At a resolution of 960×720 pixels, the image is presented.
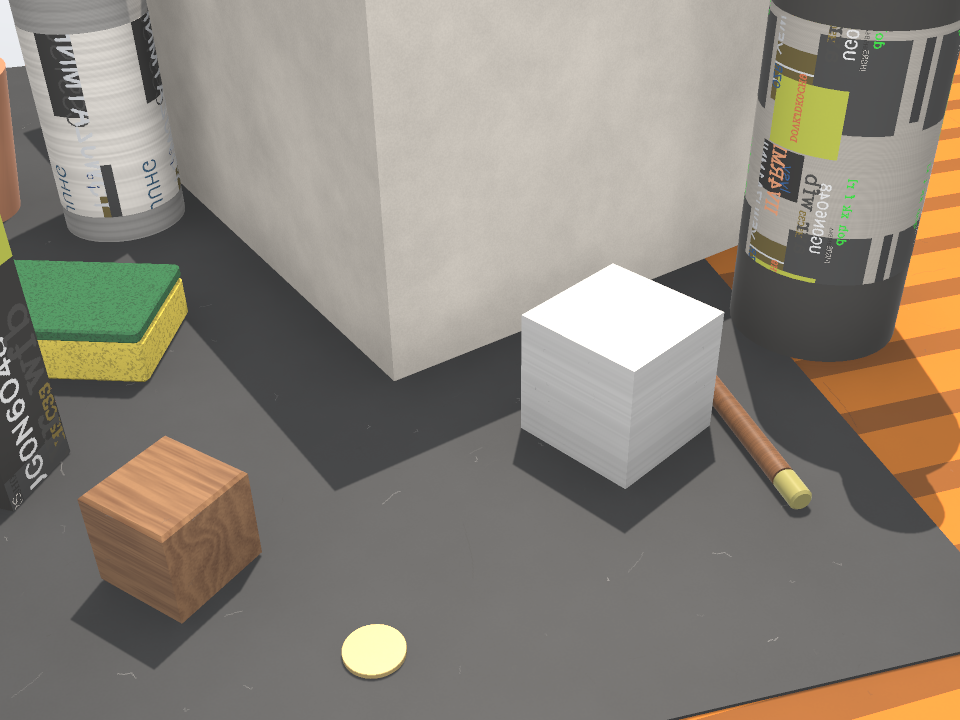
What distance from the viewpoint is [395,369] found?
1.589ft

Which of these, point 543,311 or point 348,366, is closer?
point 543,311

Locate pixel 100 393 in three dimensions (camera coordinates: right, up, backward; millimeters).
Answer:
(-167, -15, -484)

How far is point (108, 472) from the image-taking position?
1.440 feet

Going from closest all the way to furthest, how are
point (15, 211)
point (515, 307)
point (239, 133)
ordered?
point (515, 307) < point (239, 133) < point (15, 211)

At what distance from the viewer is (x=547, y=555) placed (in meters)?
0.397

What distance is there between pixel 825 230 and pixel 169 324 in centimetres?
29.6

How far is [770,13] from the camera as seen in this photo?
444 millimetres

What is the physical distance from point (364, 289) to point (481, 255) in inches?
2.11

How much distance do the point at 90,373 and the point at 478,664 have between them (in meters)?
0.236

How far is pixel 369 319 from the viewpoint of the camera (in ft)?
1.598

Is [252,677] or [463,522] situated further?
[463,522]

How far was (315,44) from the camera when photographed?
43.8cm

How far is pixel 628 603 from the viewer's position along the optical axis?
14.84 inches

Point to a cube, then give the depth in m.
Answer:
(172, 527), 0.354 m

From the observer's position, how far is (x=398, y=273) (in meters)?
0.460

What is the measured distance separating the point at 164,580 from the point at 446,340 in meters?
0.179

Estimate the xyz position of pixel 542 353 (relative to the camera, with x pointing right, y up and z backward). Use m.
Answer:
(0.024, 0.003, -0.427)
